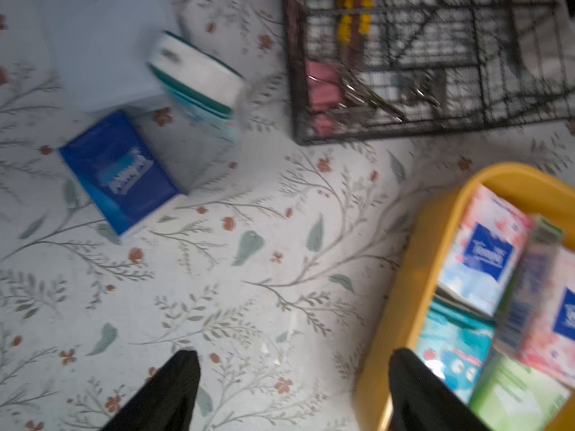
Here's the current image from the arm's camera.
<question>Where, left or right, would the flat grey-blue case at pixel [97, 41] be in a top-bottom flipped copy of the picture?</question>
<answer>left</answer>
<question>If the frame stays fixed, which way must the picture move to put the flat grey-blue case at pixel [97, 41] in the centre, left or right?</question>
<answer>right</answer>
